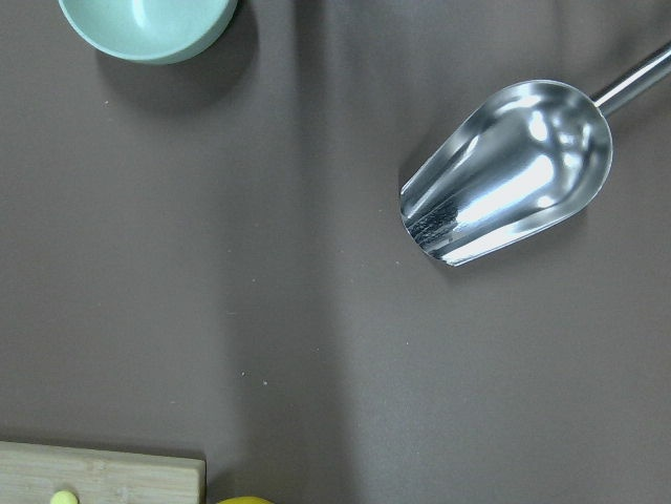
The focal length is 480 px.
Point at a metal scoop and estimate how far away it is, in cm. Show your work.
Location: (503, 173)
Endpoints: (512, 85), (576, 213)
Apparent size = sqrt((576 - 512)^2 + (213 - 85)^2) = 143 px
Real size: about 9.7 cm
Distance from the camera = focal length * real size / apparent size = 480 * 9.7 / 143 = 32.6 cm
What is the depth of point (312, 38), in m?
0.38
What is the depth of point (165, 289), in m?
0.40
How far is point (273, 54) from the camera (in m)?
0.38
